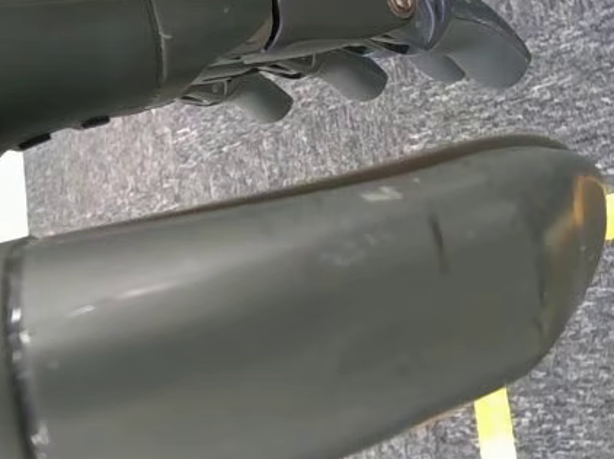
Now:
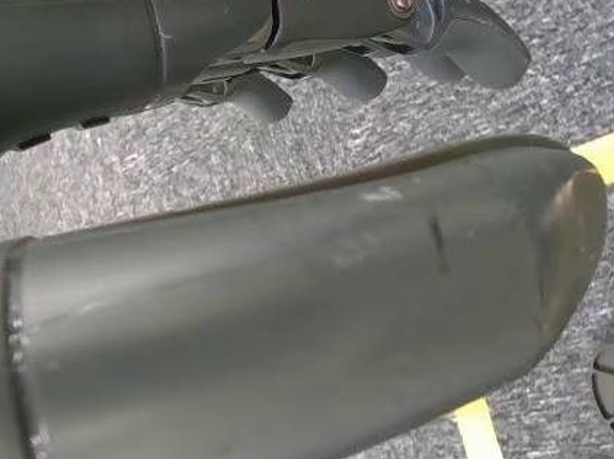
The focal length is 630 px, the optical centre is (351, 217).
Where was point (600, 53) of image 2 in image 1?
out of view
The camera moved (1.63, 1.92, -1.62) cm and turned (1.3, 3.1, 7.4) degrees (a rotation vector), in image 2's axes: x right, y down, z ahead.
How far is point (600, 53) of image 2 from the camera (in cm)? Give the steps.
In image 1: out of view, so can't triangulate
Depth ≈ 59.8 cm
